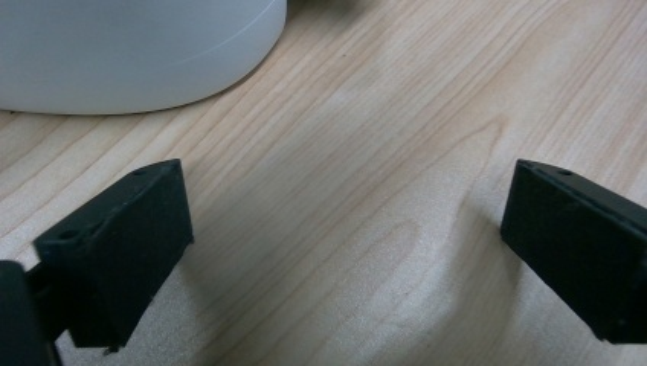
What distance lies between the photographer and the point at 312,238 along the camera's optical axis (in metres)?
0.095

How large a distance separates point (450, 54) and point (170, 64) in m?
0.096

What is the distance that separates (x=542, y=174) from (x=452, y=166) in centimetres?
3.2

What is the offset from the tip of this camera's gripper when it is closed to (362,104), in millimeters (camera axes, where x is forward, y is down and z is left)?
(0, -33, -3)

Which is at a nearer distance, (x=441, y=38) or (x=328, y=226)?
(x=328, y=226)

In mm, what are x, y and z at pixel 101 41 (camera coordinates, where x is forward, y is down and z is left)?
(81, -35, 54)

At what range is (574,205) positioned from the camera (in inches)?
2.58

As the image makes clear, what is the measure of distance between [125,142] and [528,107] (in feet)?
0.445

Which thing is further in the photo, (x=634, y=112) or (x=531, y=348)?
(x=634, y=112)

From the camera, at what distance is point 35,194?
0.098 meters

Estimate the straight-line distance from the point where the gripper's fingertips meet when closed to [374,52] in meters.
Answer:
0.056

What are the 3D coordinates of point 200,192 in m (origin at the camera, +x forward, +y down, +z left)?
(0.099, 0.003, 0.036)

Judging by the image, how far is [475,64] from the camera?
0.121 m

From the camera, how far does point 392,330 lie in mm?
86

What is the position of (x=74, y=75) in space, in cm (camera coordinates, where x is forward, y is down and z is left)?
(8.9, -2.9, 6.7)

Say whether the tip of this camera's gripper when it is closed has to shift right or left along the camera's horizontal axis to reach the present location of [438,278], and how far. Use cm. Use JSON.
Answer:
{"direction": "right", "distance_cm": 2.2}

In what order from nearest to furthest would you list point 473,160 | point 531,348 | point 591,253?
1. point 591,253
2. point 531,348
3. point 473,160

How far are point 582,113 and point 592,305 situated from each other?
7.8 centimetres

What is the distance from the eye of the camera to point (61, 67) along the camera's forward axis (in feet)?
0.283

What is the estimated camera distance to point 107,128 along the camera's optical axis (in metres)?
0.107

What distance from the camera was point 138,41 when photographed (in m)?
0.082

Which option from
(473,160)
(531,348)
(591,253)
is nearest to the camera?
(591,253)

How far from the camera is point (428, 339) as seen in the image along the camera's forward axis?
85 millimetres

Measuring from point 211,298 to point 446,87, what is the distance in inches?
4.00

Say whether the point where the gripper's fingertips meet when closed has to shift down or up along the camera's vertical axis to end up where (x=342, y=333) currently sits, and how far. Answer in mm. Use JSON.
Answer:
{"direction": "down", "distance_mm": 32}

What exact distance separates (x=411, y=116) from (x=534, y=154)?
41 millimetres
